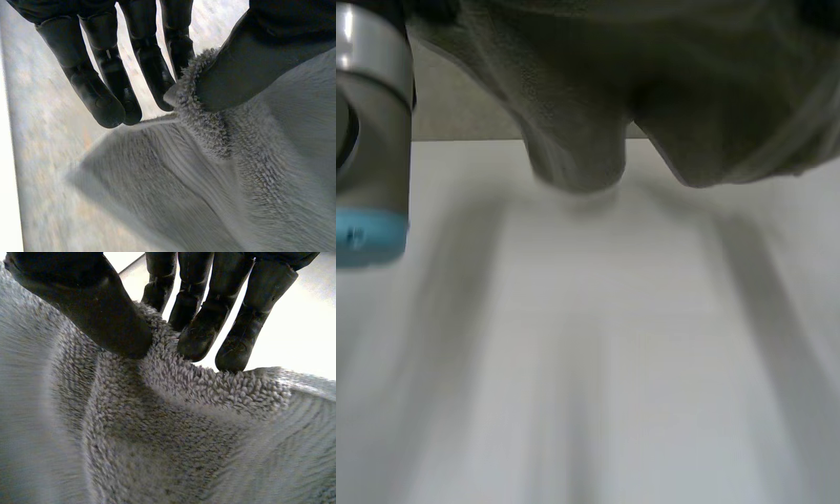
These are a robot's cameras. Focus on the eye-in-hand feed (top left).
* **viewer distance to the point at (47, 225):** 57.1 cm
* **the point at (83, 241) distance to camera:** 55.7 cm
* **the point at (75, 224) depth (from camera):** 57.0 cm
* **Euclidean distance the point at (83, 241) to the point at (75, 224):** 5.1 cm
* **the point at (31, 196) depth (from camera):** 59.5 cm
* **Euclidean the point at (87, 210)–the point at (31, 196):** 17.5 cm
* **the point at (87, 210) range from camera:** 57.9 cm
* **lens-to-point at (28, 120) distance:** 65.9 cm
